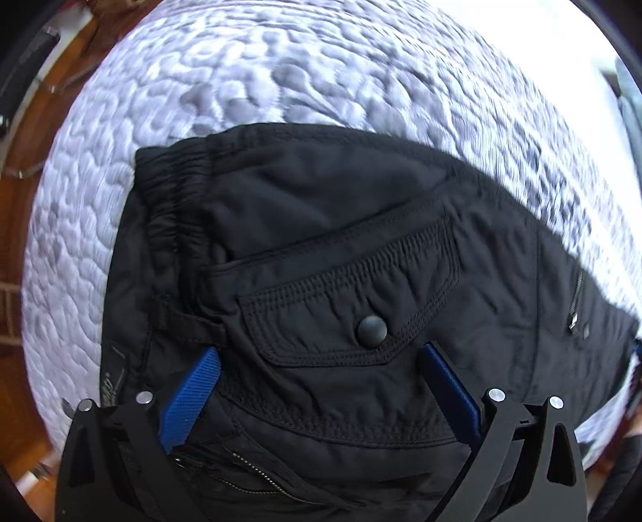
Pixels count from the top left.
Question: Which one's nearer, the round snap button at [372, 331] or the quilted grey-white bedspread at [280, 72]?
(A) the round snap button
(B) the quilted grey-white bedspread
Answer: (A)

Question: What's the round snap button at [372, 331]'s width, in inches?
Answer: 0.6 inches.

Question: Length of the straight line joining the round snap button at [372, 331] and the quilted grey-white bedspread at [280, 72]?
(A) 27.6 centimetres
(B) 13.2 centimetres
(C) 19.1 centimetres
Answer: (C)

